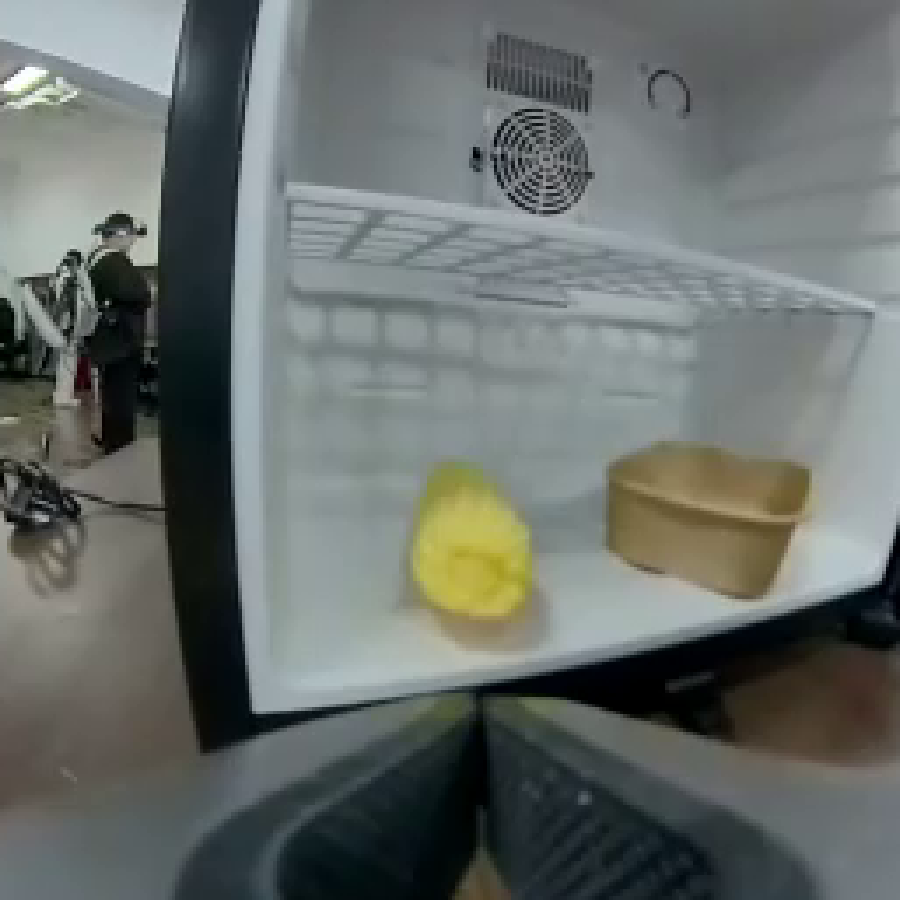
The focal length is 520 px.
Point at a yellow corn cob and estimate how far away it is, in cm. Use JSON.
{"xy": [467, 548], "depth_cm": 19.4}
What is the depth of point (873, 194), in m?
0.285
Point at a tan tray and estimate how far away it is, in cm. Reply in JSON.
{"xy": [705, 520], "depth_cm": 25.3}
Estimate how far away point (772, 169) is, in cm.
36.2
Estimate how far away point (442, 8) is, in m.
0.319
